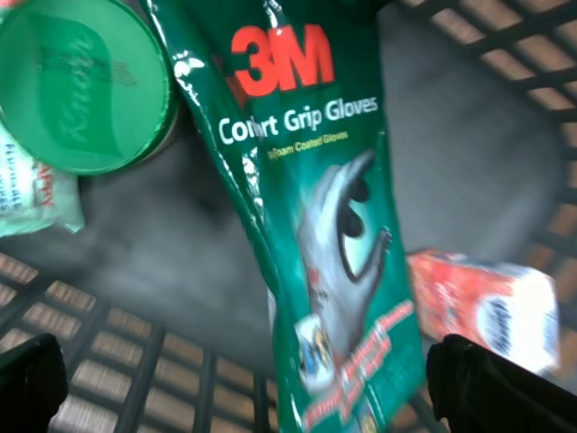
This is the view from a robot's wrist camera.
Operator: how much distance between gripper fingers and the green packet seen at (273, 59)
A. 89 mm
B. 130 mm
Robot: B
